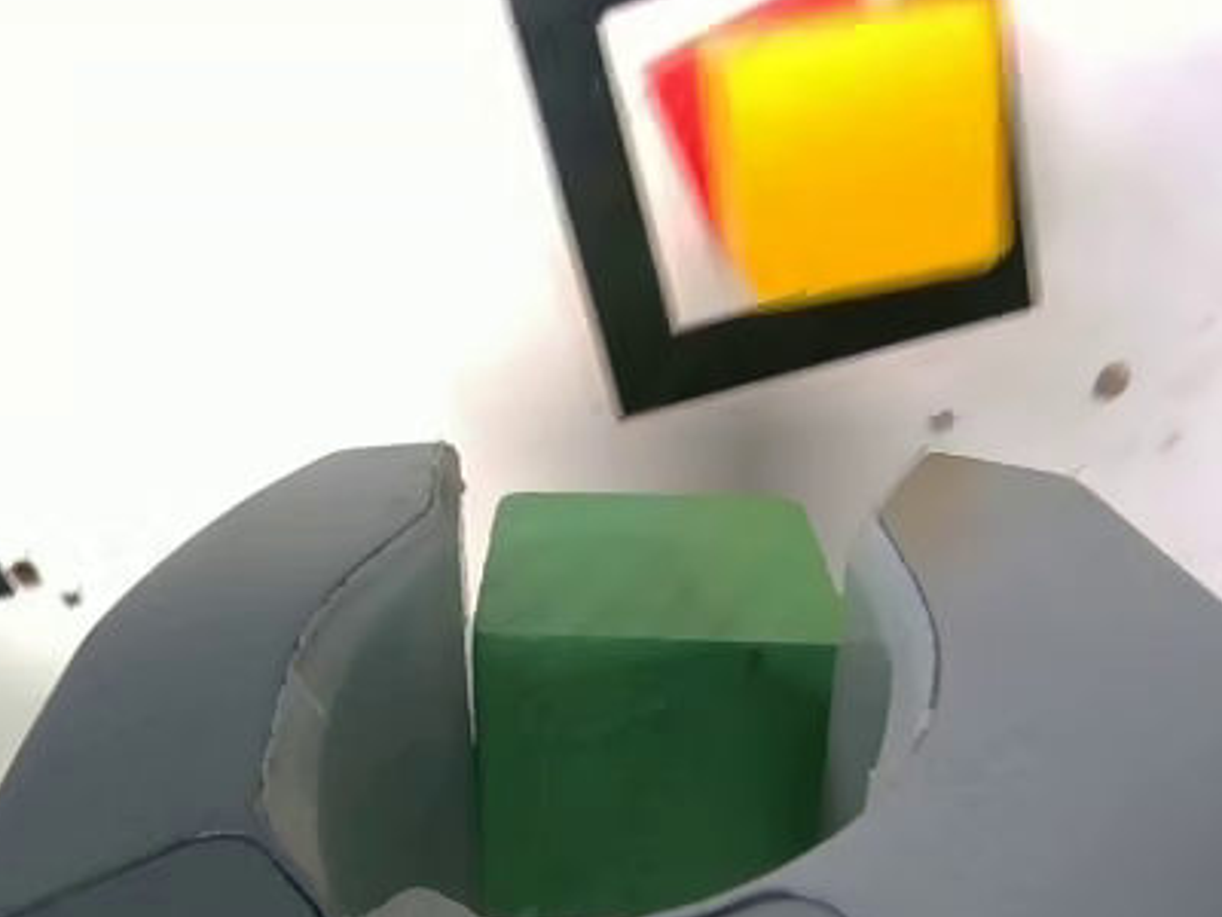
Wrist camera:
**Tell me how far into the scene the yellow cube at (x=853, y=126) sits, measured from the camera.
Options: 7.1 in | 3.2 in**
7.1 in

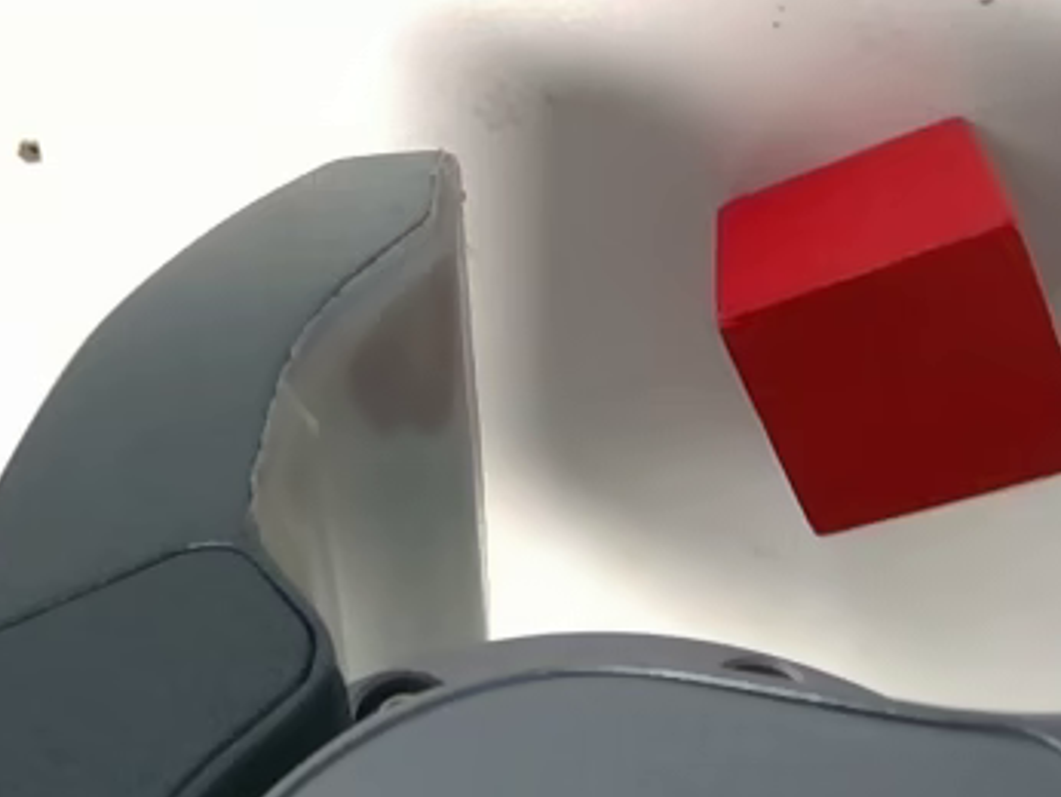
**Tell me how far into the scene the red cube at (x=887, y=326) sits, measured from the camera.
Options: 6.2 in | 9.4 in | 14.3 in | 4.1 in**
6.2 in

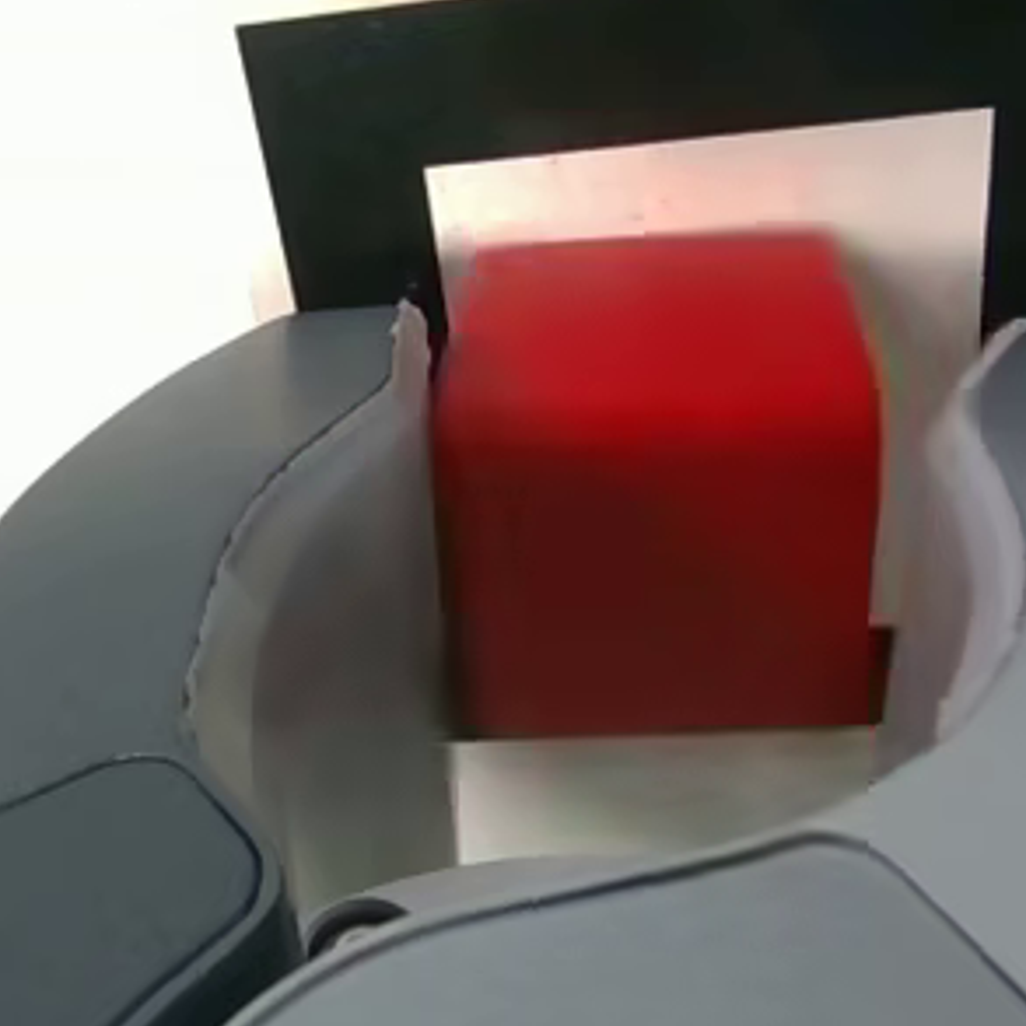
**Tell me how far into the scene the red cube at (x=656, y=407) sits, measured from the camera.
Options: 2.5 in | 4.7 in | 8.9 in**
4.7 in

